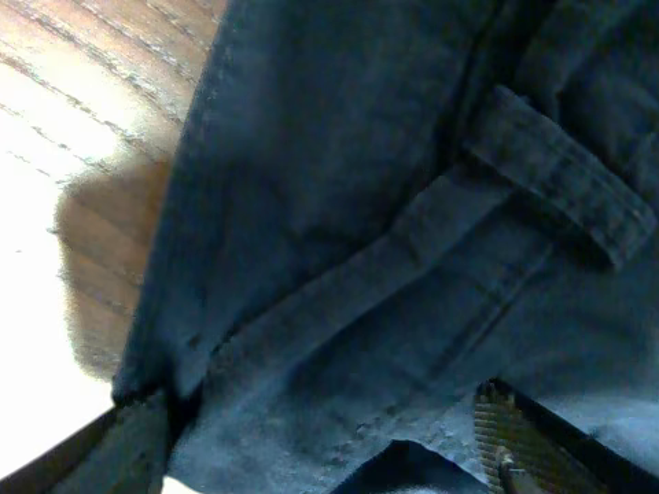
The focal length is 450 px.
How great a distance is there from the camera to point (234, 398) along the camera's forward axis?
90 millimetres

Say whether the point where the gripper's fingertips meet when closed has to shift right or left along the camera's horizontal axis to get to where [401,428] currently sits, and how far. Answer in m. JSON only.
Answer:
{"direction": "right", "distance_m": 0.019}

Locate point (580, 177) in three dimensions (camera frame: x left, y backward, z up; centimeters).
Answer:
(-5.0, -8.9, 1.4)

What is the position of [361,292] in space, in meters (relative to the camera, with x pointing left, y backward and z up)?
(-0.006, -0.089, -0.009)

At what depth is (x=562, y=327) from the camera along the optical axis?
105 millimetres

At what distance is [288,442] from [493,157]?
0.245 feet

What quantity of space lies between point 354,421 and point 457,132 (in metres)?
0.066

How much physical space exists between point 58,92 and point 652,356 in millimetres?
144

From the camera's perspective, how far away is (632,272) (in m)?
0.104

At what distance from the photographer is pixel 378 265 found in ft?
0.290

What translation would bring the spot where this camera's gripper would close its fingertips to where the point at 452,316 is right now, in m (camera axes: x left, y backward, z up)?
(-0.028, 0.000, 0.019)

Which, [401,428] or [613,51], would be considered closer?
[613,51]

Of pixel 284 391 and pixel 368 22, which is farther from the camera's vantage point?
pixel 284 391

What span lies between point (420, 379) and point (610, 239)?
0.167 ft

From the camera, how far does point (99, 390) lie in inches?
3.66

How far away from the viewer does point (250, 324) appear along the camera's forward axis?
0.089 meters

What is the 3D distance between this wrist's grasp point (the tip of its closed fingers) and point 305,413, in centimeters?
0.5

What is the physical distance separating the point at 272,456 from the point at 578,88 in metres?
0.100

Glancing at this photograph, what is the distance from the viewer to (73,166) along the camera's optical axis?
0.076 metres

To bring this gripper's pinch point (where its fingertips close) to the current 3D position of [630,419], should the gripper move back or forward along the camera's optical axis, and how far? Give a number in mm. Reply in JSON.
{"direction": "forward", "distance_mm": 30}

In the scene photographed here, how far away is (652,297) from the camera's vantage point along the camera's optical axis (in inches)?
4.26

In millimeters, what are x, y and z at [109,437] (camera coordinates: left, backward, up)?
(34, -67, -29)

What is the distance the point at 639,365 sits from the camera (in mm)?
114

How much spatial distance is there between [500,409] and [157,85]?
0.082 metres

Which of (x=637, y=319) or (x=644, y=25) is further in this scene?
(x=637, y=319)
